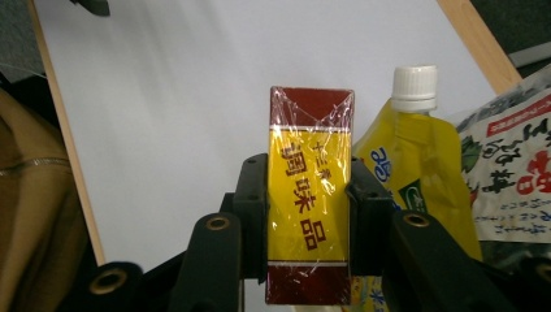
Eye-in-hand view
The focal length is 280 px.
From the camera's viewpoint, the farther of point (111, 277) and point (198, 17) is point (198, 17).
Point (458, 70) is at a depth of 376 mm.
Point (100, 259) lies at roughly 278 mm from the camera.
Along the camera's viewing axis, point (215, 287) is 51 mm out.
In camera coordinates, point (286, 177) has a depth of 88 mm.
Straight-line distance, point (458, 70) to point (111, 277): 447 mm.
